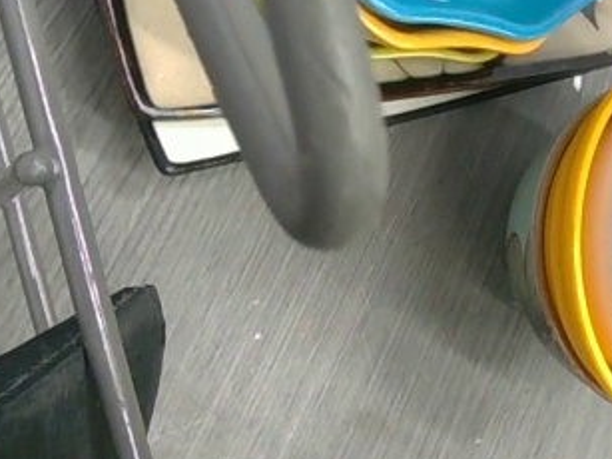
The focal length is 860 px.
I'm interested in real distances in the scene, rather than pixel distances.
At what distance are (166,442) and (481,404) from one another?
125 mm

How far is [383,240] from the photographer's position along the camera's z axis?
0.323 metres

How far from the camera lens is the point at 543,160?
0.942 ft

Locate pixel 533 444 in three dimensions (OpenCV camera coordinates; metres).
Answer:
(0.094, 0.088, 0.347)

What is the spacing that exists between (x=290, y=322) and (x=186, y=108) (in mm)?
88

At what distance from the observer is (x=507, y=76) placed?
310mm

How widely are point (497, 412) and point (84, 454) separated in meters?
0.252

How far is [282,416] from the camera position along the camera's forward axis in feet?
0.996

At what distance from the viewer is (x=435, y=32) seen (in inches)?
9.51

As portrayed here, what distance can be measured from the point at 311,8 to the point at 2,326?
0.233m

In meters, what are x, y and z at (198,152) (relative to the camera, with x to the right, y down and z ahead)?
(-0.032, -0.024, 0.266)

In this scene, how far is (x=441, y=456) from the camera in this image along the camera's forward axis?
32.9cm

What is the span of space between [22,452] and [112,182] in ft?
0.626

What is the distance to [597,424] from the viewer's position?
36.2 cm

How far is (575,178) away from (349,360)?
0.109 metres

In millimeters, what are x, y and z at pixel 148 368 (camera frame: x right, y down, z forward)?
(-25, 22, 144)

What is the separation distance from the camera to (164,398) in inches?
11.31

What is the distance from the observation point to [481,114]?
344mm
